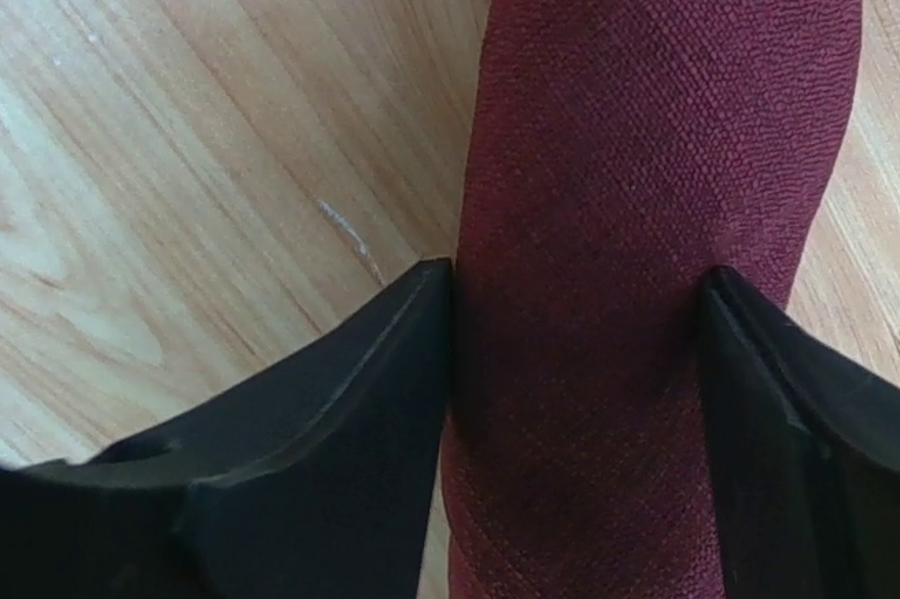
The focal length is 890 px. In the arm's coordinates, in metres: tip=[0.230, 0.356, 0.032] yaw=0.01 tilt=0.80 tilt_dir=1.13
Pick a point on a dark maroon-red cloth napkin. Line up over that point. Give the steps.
Dark maroon-red cloth napkin: pixel (664, 87)
Spot straight below the gripper: (568, 286)
Gap right in the image ≈ 0.008 m
Gap up in the image ≈ 0.034 m
Image right, in the arm's axes = (cos(yaw), sin(yaw)) = (cos(0.01), sin(0.01)) = (1.000, 0.010)
Image up, in the arm's axes = (-sin(yaw), cos(yaw)) = (-0.010, 1.000)
Move = gap right · image right + gap up · image up = 0.008 · (1.000, 0.010) + 0.034 · (-0.010, 1.000) = (0.008, 0.034) m
New position = tip + move = (0.230, 0.356) + (0.008, 0.034) = (0.238, 0.390) m
Length of the move = √(0.008² + 0.034²) = 0.035 m
Lined up already (within 0.02 m)? 0.035 ≥ 0.02, so no
